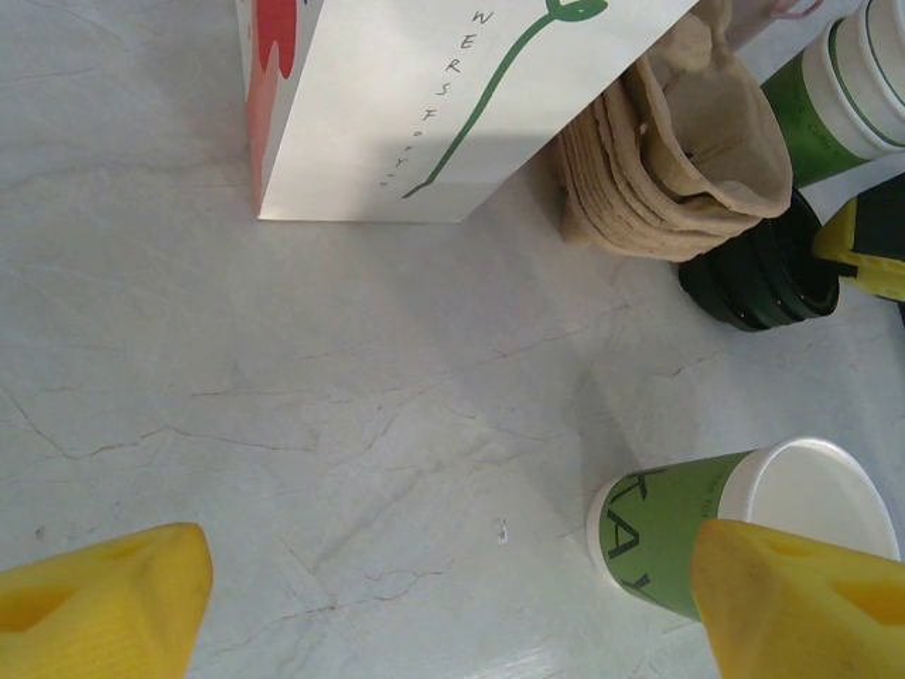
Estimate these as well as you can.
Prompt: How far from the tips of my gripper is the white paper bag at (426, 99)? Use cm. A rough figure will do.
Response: Around 15 centimeters.

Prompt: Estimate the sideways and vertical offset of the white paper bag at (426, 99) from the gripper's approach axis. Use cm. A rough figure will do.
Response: 1 centimeter to the left and 6 centimeters up.

